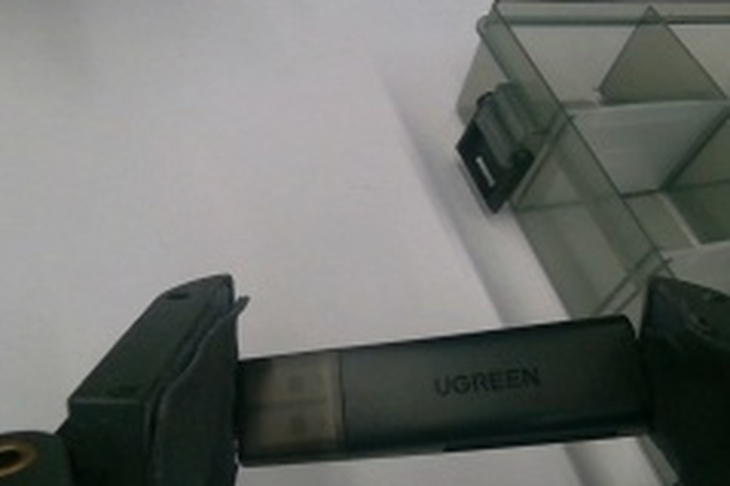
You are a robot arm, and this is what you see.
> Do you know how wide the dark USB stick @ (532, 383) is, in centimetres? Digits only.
1.4
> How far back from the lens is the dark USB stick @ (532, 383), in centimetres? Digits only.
8.6
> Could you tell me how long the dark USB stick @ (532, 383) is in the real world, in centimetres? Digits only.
5.2
